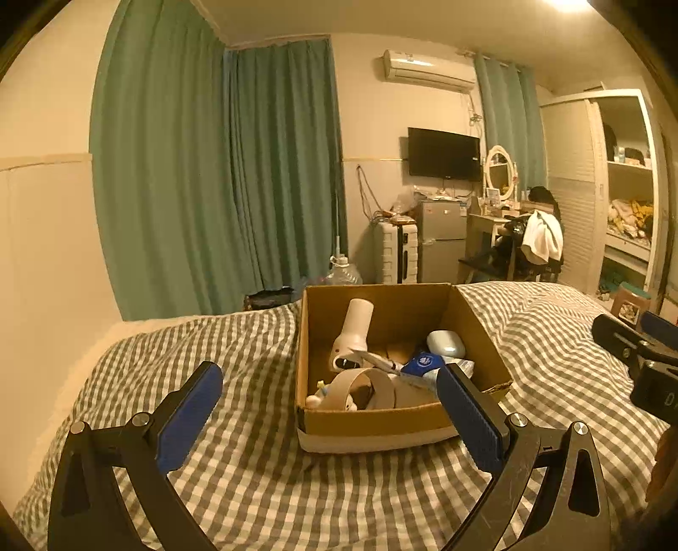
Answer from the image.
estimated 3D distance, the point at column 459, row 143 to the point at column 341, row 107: 110 cm
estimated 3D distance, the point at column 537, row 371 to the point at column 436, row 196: 190 cm
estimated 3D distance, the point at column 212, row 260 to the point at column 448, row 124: 232 cm
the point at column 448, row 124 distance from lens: 188 cm
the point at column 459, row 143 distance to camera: 189 cm
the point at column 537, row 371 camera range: 27 cm
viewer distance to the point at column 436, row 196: 187 cm
